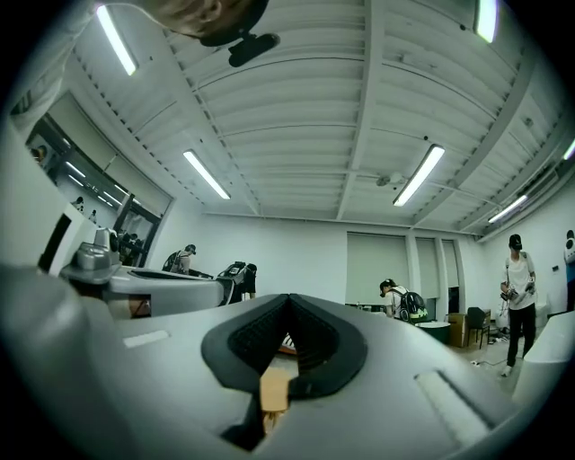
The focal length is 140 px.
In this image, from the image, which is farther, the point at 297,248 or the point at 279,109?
the point at 297,248

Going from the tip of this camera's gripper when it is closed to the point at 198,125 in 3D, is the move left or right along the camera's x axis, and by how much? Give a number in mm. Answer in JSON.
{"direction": "left", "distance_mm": 1220}

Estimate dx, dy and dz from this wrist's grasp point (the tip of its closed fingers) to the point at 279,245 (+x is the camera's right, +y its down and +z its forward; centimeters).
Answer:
(-21.0, 35.0, 295.7)

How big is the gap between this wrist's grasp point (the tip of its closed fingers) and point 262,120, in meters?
1.902

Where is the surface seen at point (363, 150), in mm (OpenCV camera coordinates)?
(866, -910, 1352)

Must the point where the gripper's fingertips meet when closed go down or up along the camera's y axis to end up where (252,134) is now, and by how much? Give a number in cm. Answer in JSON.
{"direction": "up", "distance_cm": 132.0}

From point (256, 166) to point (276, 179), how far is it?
0.416 m

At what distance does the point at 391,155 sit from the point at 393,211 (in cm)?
150.5

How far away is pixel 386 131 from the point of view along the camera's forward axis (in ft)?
3.936

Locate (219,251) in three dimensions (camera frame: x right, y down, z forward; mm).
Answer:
(-1777, 589, 3217)

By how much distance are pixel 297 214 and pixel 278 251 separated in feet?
3.126

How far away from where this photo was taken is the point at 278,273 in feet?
9.217

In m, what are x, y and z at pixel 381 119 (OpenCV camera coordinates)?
(1.023, -1.214, 1.094)

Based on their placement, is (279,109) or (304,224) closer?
(279,109)

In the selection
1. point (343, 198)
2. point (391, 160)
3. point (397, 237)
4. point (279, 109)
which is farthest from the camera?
point (397, 237)

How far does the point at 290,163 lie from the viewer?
1975 mm

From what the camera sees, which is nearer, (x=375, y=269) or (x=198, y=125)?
(x=198, y=125)

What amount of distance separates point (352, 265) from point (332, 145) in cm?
235.6

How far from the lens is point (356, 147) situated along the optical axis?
135.7cm

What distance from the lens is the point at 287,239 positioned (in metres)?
3.101

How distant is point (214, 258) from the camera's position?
10.371 ft

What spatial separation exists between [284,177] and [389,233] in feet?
8.776

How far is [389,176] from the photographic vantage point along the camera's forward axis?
144.9 centimetres

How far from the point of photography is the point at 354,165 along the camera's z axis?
158.7cm

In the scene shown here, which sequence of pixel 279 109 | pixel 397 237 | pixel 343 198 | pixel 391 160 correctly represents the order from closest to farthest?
pixel 279 109, pixel 391 160, pixel 343 198, pixel 397 237

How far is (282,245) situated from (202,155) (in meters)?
2.417

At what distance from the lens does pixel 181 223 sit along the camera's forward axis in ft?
10.315
